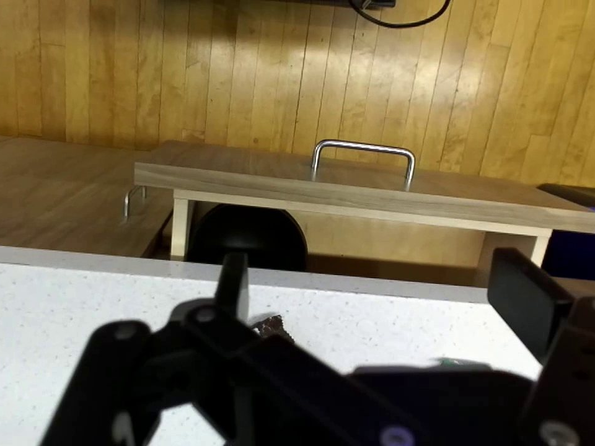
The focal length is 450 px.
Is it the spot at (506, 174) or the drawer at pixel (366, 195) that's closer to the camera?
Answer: The drawer at pixel (366, 195)
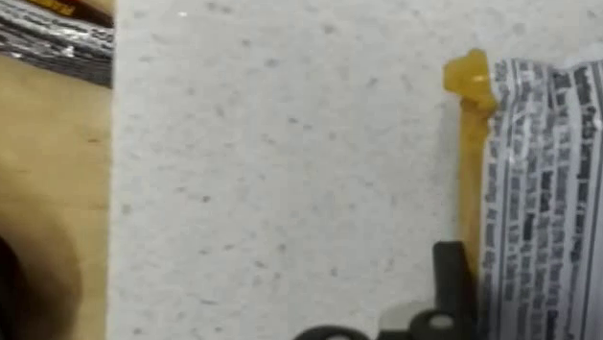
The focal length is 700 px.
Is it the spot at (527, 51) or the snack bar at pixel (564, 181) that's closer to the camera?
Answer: The snack bar at pixel (564, 181)
